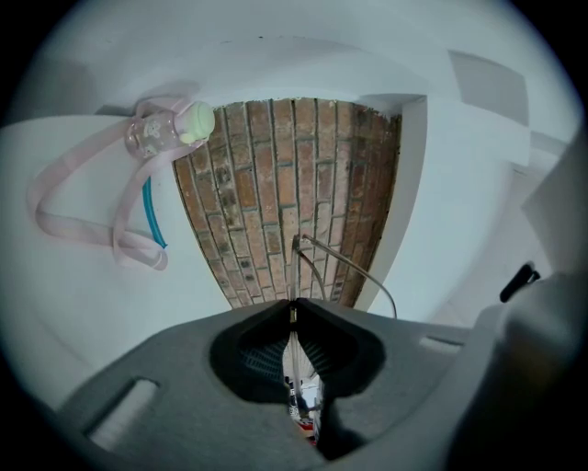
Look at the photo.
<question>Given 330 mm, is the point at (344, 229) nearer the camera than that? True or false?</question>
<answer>false</answer>
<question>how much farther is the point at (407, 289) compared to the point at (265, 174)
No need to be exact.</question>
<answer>148 mm</answer>
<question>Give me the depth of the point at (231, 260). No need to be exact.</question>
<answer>508 mm</answer>
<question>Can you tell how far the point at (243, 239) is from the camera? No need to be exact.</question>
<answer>469 mm</answer>
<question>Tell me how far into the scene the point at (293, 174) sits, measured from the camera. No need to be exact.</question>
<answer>385 mm</answer>
